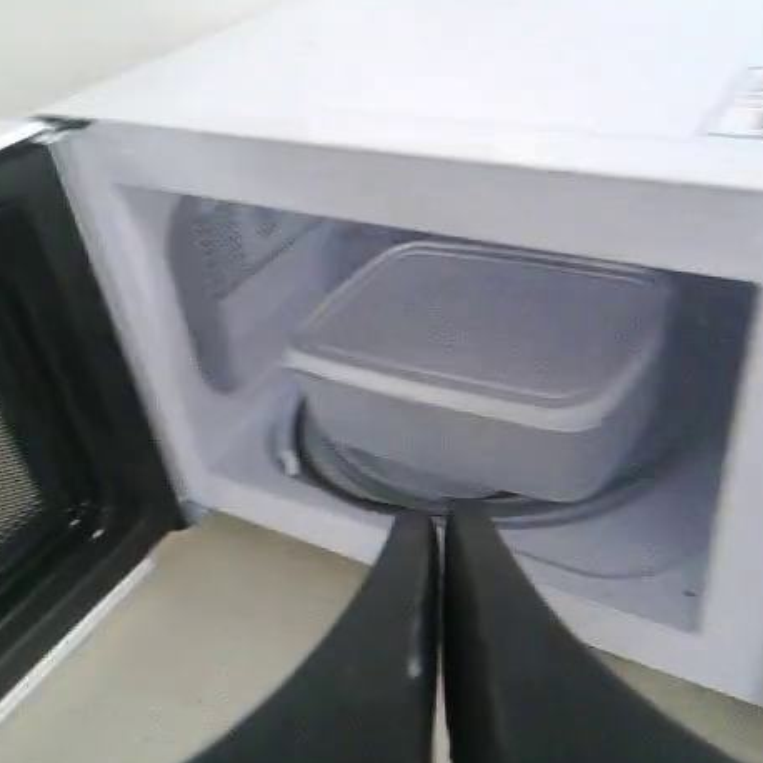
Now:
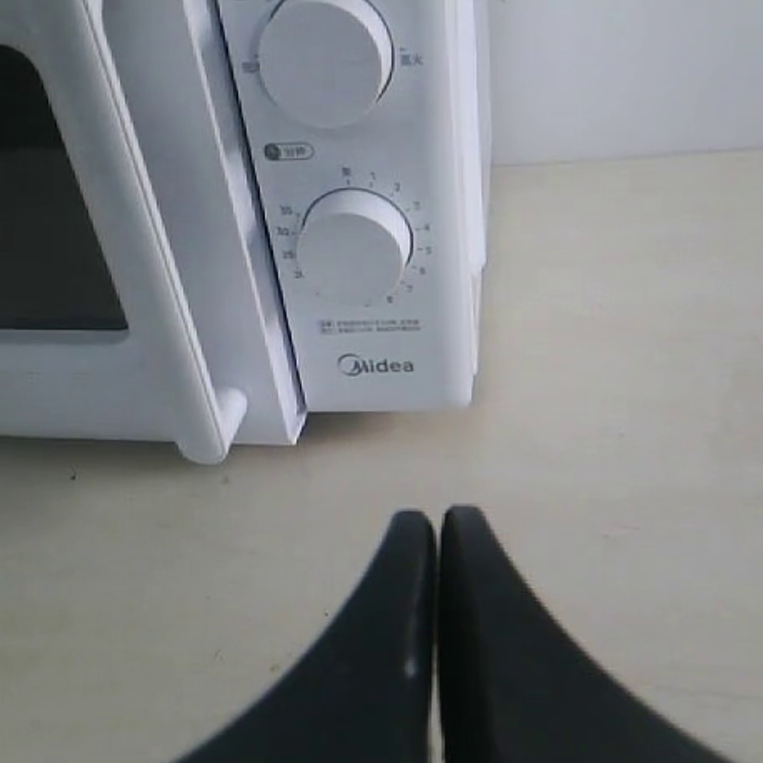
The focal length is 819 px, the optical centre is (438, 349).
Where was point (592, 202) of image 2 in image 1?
out of view
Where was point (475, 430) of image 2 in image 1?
out of view
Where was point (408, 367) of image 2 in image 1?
out of view
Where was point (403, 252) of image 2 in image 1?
out of view
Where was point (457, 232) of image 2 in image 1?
out of view
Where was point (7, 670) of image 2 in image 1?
out of view
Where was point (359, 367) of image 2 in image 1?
out of view
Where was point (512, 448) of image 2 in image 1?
out of view
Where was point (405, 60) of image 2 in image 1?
out of view
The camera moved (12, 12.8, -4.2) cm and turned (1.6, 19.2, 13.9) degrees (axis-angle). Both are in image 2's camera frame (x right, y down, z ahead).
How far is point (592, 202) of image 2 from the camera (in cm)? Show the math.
In image 1: out of view, so can't triangulate
Depth ≈ 58.4 cm
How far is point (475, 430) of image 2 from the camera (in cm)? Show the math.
In image 1: out of view, so can't triangulate
Depth ≈ 39.6 cm
